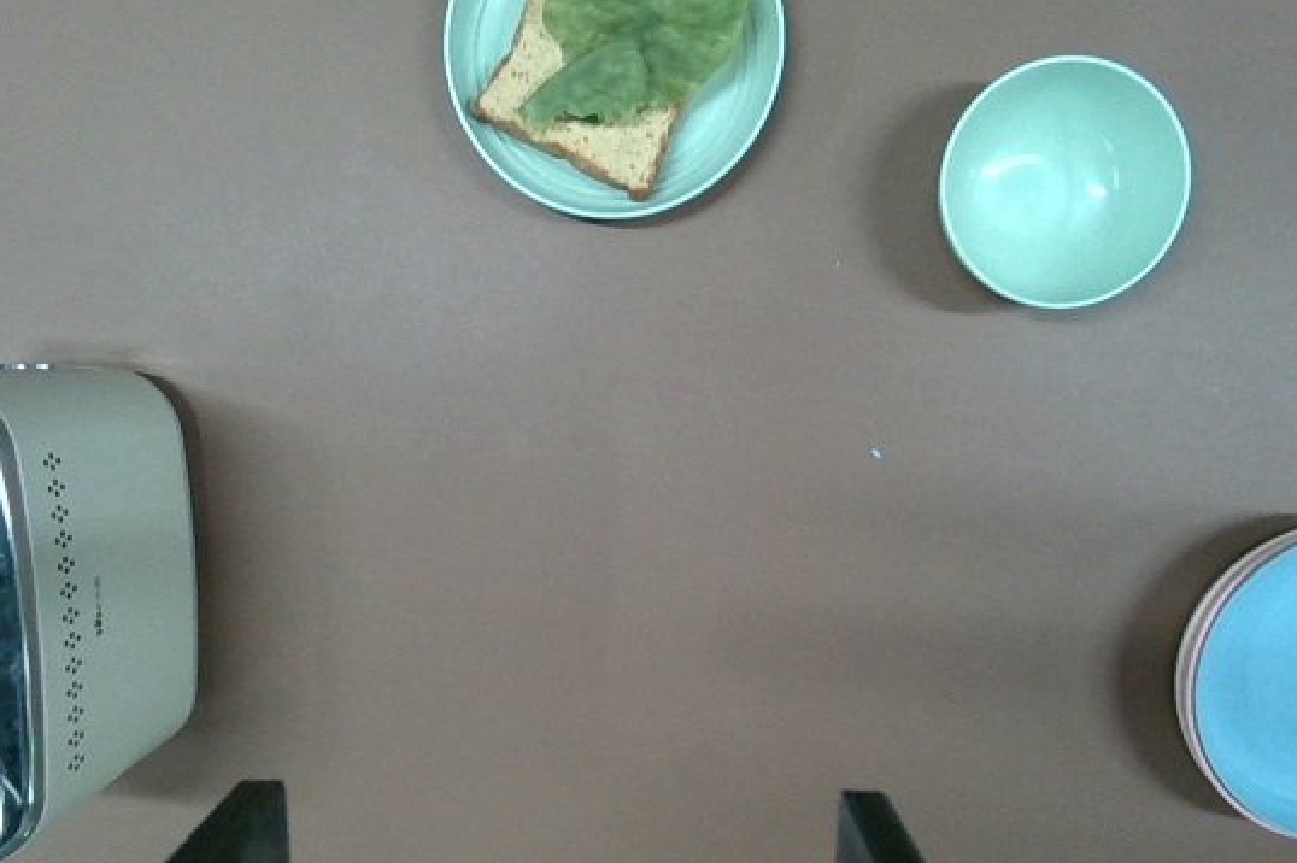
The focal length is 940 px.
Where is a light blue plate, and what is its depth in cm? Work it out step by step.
Pixel: (724, 116)
Endpoints: (444, 59), (784, 59)
Apparent size = 784 - 444 = 340 px
True size ≈ 19.9 cm
Distance = focal length · true size / apparent size = 940 · 19.9 / 340 = 55.0 cm
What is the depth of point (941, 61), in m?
0.553
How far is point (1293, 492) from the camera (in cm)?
57.1
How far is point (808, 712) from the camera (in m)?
0.607
